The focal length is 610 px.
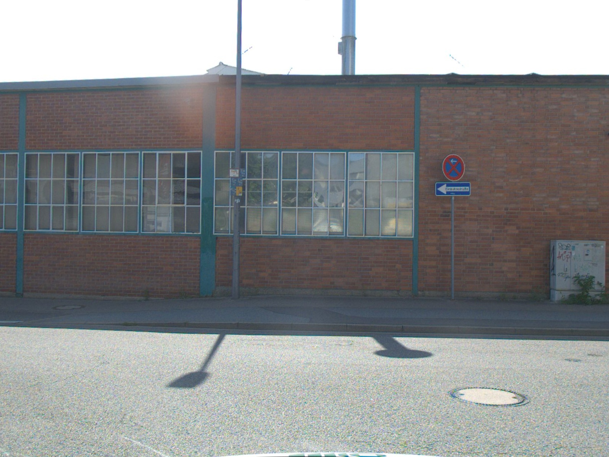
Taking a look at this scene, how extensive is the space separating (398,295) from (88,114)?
352 inches

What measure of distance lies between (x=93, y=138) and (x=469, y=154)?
9.40m

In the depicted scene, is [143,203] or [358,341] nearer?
[358,341]

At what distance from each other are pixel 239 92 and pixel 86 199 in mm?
4980

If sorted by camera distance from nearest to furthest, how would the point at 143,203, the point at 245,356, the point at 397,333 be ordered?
the point at 245,356, the point at 397,333, the point at 143,203

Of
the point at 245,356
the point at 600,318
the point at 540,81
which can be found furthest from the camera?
the point at 540,81

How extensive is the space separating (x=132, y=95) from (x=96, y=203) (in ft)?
9.11

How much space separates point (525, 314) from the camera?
1243cm

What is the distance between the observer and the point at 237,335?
10.5m

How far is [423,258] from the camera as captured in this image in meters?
14.7

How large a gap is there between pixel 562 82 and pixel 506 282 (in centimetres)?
468

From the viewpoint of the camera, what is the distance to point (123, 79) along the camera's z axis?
15337mm

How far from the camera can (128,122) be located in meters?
15.5

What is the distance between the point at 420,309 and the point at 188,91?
24.8ft

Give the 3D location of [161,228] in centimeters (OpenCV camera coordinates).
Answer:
(-361, 0, 1556)

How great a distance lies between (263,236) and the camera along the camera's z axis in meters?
15.0

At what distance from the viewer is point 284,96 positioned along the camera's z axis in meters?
14.9

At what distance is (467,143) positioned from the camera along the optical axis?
1455cm

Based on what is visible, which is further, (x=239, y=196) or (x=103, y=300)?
(x=103, y=300)

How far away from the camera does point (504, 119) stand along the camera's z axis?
48.1ft

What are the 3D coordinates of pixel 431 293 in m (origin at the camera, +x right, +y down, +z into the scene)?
(3.05, 1.49, 14.74)

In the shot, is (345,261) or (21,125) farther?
(21,125)

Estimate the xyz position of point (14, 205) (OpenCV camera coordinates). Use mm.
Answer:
(-7586, -560, 16077)
